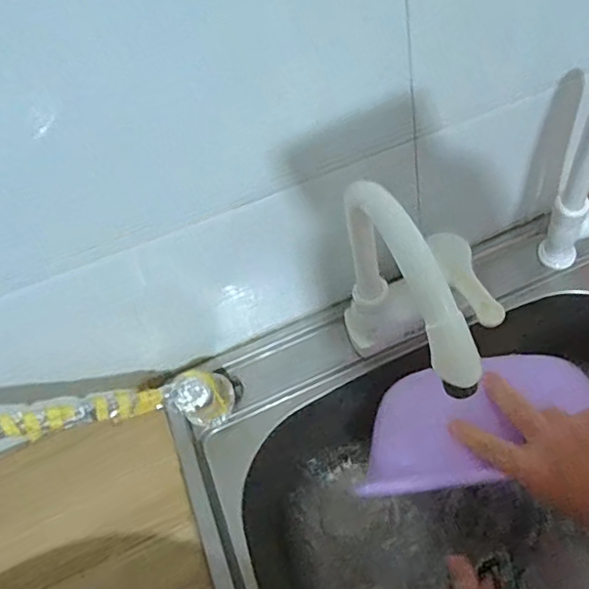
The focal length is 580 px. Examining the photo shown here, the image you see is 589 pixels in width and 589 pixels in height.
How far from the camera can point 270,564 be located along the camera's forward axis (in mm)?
603

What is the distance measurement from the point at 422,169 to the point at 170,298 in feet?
0.886

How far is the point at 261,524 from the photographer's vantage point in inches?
24.52

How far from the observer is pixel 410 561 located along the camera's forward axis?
23.76 inches

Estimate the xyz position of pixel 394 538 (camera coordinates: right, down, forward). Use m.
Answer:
(0.111, 0.271, 0.620)

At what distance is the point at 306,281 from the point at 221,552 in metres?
0.258

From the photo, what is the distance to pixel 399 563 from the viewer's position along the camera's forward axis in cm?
60.5

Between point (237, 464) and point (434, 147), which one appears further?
point (237, 464)

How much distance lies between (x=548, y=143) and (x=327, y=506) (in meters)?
0.453

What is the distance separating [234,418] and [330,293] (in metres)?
0.155

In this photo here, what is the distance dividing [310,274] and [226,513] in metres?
0.235

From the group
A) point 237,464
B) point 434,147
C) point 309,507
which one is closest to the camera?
point 434,147

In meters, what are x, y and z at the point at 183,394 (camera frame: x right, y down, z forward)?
(-0.094, 0.090, 0.537)

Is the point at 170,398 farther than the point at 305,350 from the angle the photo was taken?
No

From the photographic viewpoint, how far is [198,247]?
575mm

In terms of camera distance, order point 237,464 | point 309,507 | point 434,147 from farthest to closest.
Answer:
point 309,507
point 237,464
point 434,147

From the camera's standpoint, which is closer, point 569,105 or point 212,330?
point 569,105

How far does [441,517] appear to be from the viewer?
24.36 inches

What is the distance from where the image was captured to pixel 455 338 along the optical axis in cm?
32.1

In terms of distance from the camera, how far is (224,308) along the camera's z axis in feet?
1.959

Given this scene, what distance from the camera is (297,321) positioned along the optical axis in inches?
23.95

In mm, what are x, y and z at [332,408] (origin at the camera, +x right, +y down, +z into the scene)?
(47, 135, 673)

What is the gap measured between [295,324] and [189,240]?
5.20 inches
